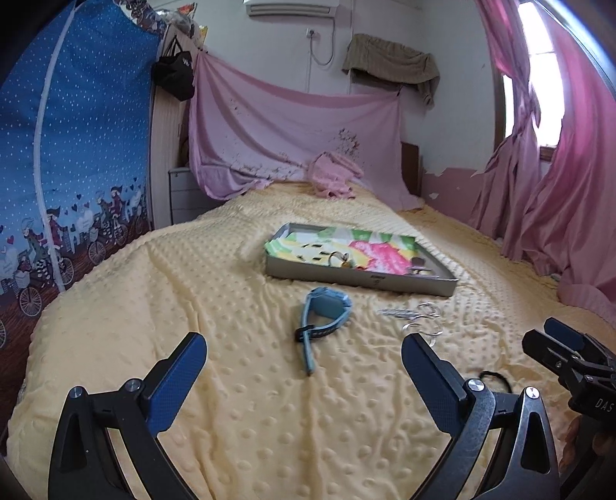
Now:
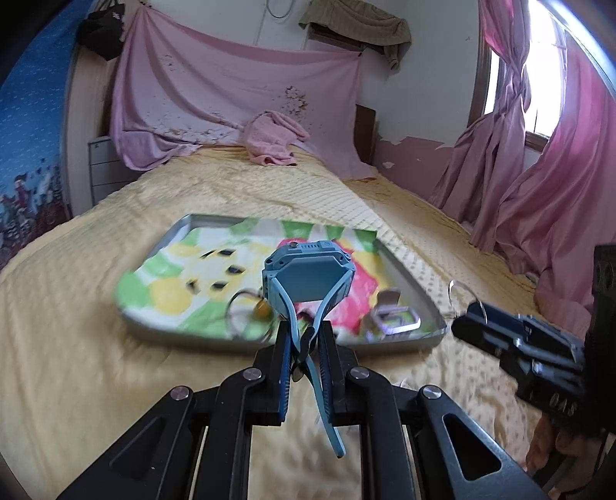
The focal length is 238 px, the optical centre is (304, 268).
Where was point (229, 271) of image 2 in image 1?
[321, 253]
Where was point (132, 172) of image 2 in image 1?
[212, 201]
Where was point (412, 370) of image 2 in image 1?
[434, 301]
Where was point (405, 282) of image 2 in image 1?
[434, 264]
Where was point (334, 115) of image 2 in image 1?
[383, 153]
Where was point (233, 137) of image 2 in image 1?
[299, 174]
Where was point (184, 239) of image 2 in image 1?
[287, 237]
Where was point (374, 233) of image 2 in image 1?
[414, 238]
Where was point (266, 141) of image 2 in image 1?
[328, 178]
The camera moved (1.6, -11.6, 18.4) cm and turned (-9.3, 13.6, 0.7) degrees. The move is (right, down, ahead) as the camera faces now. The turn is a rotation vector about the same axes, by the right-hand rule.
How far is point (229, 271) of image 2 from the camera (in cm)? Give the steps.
Match in image 1: (321, 253)
Lens distortion: small
Corrected for the turn = (321, 253) rotated by (9.3, -13.6, -0.7) degrees = (263, 213)
Parallax in y = 213 − 271 = -58 px
Pixels from centre = 213 − 268 = -55 px
Depth = (focal length × move down − pixels from centre × move ahead) ÷ parallax = (238 × (-11.6) − (-55) × 18.4) ÷ (-58) = (-2760.8 − (-1012)) ÷ (-58) = -1748.8 ÷ (-58) = 30.2 cm
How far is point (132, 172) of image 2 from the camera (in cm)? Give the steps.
Match in image 1: (212, 201)
Lens distortion: too large to triangulate
Estimated depth ≈ 94.0 cm
